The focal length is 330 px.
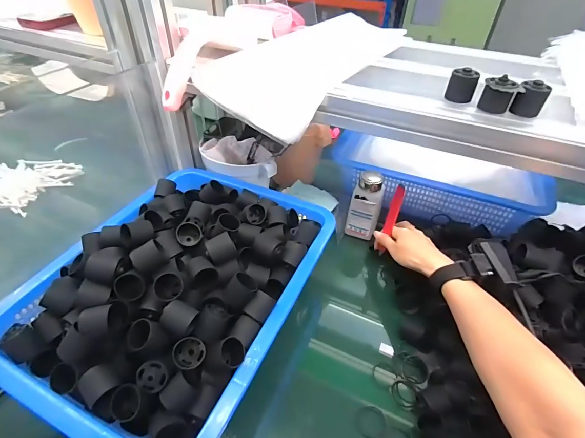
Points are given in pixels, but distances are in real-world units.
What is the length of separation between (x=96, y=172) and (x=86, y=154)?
7.9 centimetres

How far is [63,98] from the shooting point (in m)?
1.150

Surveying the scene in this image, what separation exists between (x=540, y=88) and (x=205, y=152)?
0.483 metres

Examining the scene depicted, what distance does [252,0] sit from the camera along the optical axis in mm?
641

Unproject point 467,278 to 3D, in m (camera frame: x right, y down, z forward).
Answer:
(0.221, 0.075, 0.424)

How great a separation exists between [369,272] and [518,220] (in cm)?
26.5

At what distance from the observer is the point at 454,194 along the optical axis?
0.603 metres

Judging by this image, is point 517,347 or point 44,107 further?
point 44,107

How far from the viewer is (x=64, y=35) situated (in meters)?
0.594

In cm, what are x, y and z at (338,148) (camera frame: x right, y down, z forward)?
(9.7, -14.9, 70.4)

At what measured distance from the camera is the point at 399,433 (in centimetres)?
40.3

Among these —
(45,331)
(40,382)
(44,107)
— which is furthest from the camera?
(44,107)

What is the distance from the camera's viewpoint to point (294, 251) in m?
0.446

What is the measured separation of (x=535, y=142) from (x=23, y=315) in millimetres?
622

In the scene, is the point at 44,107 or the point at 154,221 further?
the point at 44,107

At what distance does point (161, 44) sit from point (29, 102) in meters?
0.933

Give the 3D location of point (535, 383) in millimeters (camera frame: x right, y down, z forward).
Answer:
(217, 147, 301)

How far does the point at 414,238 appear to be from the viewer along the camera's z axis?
509mm

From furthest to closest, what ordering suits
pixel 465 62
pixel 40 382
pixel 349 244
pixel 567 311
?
pixel 349 244, pixel 465 62, pixel 567 311, pixel 40 382

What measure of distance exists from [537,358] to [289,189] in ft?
1.575

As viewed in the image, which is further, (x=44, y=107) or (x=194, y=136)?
(x=44, y=107)

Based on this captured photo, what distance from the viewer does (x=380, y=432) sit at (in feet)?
1.318

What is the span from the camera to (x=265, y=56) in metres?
0.495
